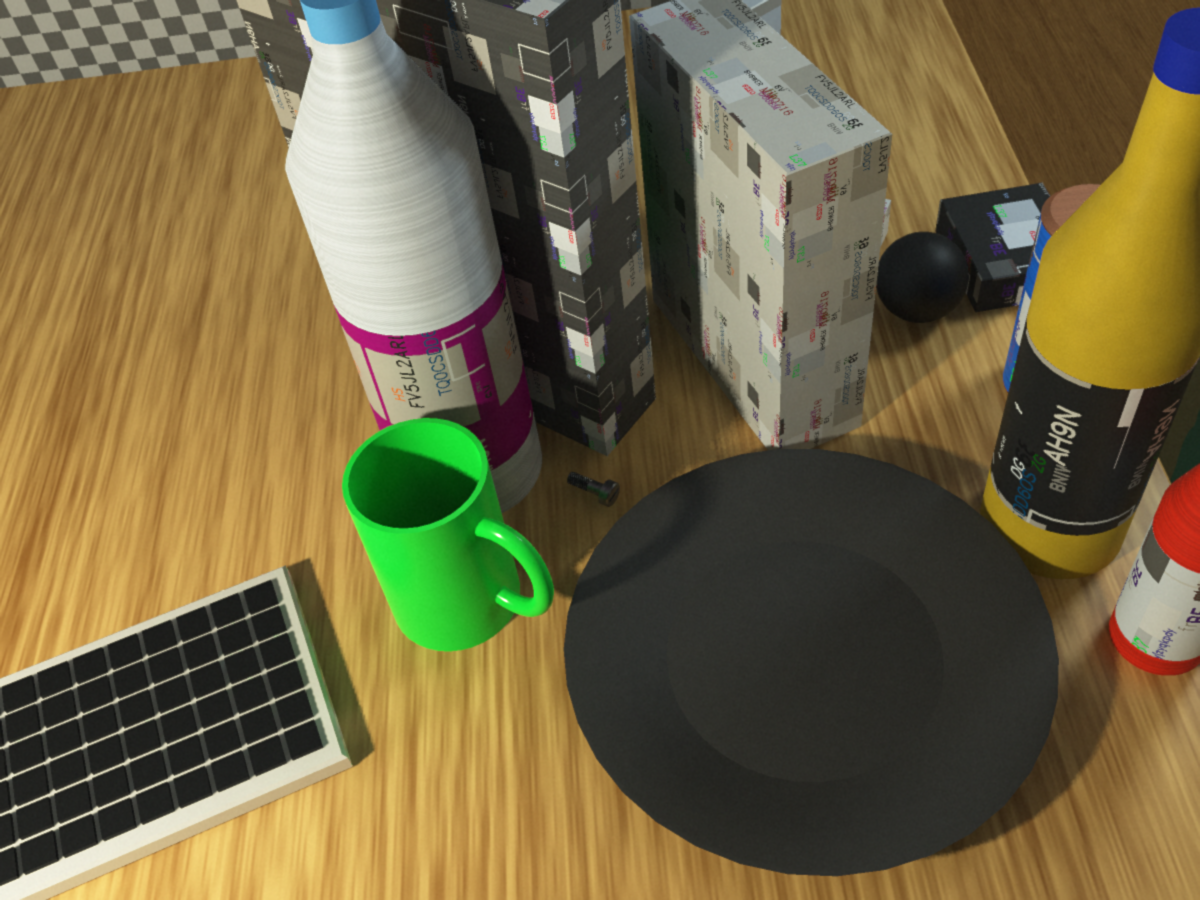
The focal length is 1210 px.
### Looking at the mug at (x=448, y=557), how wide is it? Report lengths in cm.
approximately 6.9 centimeters

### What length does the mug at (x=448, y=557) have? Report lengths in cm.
approximately 12.8 centimeters

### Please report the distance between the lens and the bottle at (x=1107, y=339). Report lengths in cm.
approximately 51.1 centimeters

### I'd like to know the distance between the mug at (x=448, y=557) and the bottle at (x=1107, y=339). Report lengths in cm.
approximately 31.4 centimeters

